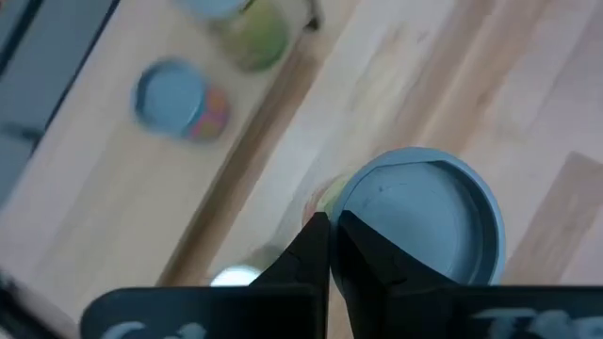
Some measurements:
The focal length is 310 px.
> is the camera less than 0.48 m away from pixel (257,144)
Yes
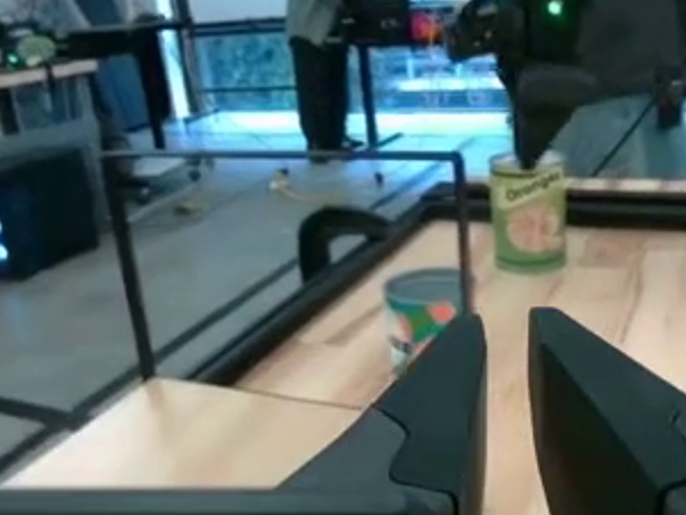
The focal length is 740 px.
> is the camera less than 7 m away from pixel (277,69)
Yes
